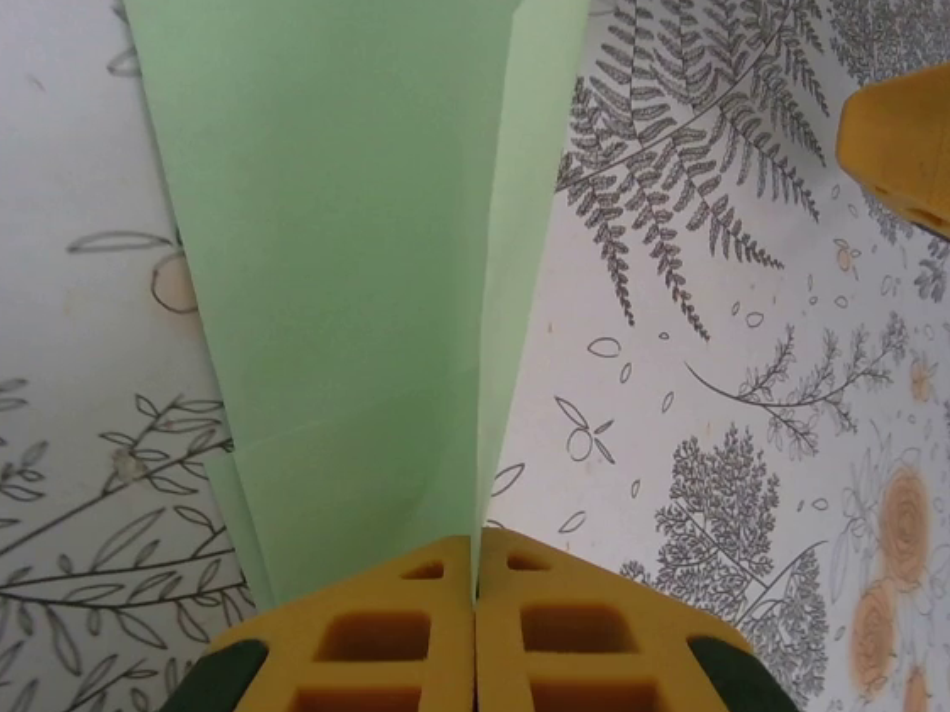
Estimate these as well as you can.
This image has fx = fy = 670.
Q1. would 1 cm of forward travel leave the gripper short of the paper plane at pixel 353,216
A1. yep

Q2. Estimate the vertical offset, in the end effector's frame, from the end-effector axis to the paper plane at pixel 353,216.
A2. up by 4.1 cm

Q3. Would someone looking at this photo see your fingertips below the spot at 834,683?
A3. nope

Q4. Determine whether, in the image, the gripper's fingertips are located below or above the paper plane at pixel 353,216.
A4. below

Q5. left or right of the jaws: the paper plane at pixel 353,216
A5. left

